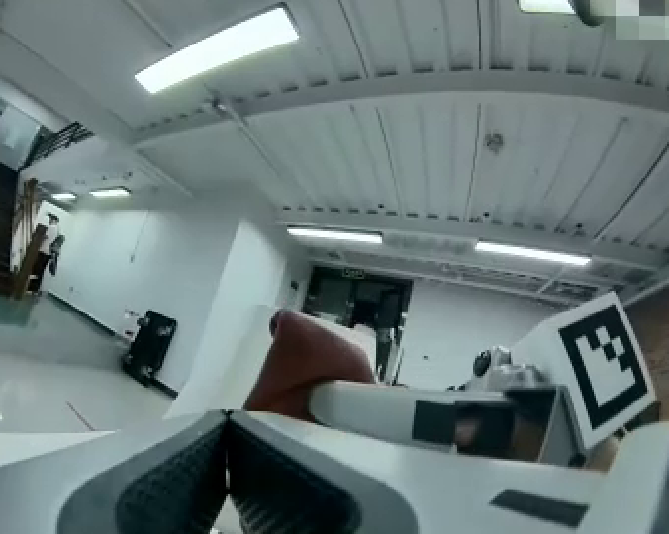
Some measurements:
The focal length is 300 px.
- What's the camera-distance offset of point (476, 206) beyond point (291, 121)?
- 0.73 meters
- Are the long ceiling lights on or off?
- The ceiling lights are on.
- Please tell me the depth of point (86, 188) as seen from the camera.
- 3.59 meters
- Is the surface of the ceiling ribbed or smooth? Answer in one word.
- Ribbed
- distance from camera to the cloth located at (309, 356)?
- 0.17 meters
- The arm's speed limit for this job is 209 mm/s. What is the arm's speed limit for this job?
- The arm's speed limit is 209 mm/s.
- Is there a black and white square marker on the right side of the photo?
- Yes, there is a black and white square marker on the right.
